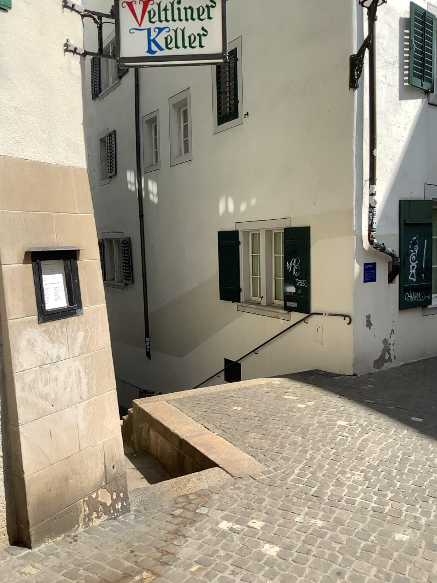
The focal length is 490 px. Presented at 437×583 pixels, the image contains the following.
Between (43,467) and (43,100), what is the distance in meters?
2.18

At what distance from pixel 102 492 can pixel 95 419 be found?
1.61ft

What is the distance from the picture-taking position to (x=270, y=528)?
3100mm

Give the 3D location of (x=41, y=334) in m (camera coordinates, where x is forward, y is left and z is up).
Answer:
(2.87, 1.06, -0.27)

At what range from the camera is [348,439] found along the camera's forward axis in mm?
4523

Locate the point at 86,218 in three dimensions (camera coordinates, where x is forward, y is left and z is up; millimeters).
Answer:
(3203, 876, 469)

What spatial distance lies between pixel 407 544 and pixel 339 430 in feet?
6.01

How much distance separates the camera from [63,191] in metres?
3.05

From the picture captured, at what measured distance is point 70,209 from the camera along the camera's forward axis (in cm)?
309

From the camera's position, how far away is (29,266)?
2.82 metres

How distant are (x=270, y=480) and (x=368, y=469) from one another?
803 millimetres

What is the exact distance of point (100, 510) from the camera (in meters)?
3.19

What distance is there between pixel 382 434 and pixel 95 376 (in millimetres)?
2846

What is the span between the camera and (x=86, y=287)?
3.19 m

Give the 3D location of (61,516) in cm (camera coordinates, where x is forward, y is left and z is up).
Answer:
(299, 97, -140)

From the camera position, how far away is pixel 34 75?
2.84 m

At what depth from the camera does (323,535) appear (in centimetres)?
302

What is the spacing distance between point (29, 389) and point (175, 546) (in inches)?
50.1
